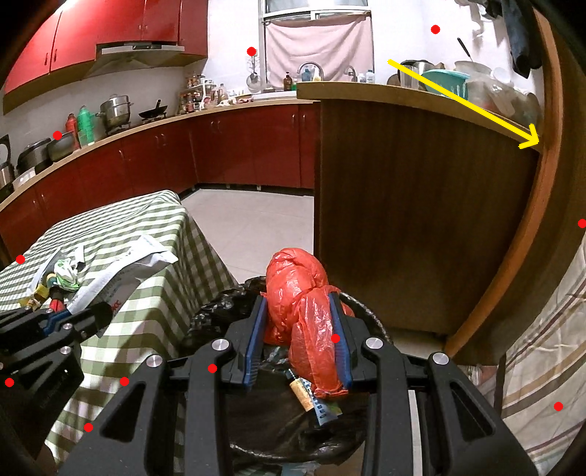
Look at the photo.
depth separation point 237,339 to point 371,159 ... 13.6 in
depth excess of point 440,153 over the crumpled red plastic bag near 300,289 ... 9.8 in
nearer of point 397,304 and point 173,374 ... point 173,374
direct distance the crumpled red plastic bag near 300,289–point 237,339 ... 1.7 in
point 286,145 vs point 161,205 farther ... point 286,145
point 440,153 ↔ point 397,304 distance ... 17.9 in
